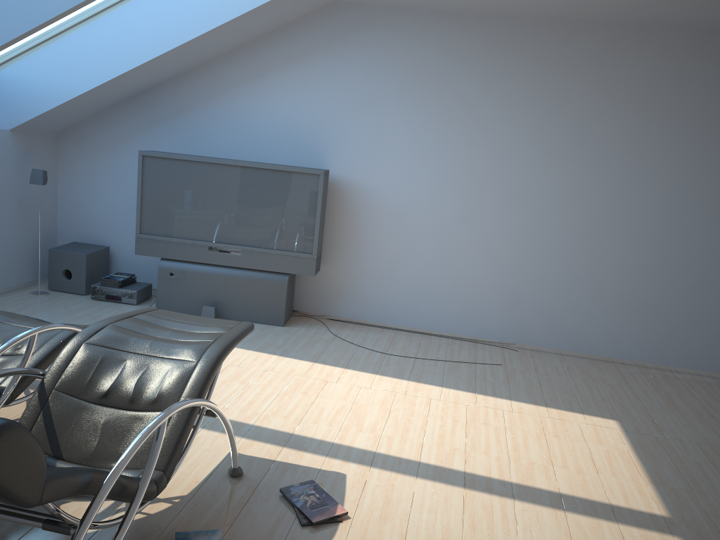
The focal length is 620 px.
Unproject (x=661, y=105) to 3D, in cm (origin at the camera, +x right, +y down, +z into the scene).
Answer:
(254, -139, 526)

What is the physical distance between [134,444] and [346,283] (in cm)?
405

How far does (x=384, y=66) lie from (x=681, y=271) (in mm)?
3189

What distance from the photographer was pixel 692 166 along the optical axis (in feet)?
17.4

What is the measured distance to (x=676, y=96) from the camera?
5.23m

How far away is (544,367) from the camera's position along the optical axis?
5338 millimetres

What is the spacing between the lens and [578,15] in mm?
5209

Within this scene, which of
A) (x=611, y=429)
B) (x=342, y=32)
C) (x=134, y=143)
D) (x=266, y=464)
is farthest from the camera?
(x=134, y=143)

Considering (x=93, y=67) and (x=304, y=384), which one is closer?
(x=304, y=384)

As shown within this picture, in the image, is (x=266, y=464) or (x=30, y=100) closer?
(x=266, y=464)

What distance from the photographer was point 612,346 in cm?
567

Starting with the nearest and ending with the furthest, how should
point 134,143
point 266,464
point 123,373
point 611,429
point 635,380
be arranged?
point 123,373 < point 266,464 < point 611,429 < point 635,380 < point 134,143

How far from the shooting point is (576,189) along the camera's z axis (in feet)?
18.0

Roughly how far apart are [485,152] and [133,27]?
320 centimetres

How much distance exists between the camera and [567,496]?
10.7ft

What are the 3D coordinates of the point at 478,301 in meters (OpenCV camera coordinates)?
(1.10, 0.29, 5.81)

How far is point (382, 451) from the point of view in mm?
3540

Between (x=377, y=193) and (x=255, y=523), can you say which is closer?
(x=255, y=523)

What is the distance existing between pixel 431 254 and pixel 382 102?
1461 millimetres

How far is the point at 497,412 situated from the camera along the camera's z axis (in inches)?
168

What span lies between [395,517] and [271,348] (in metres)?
2.40

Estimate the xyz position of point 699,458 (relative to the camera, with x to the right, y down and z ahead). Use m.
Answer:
(2.12, 1.17, 3.89)

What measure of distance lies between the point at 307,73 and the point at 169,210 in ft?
5.84
